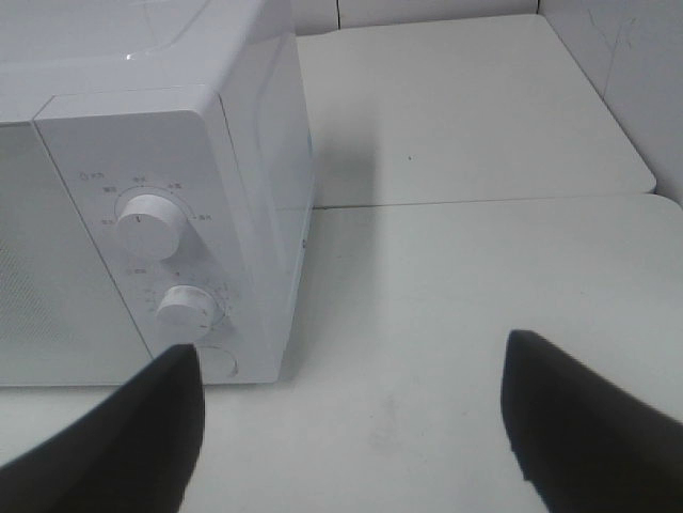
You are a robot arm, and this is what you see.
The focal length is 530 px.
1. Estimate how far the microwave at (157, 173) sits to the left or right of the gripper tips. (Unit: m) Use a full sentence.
Lining my fingers up with the microwave at (157, 173) takes a sideways move of 0.09 m to the left.
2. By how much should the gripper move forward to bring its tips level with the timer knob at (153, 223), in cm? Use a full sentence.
The remaining forward travel before the fingers are even with the timer knob at (153, 223) is 18 cm.
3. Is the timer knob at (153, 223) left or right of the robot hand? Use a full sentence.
The timer knob at (153, 223) lies to the gripper's left.
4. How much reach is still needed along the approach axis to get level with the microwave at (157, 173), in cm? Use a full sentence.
The approach-axis offset between the TCP and the microwave at (157, 173) is 18 cm.
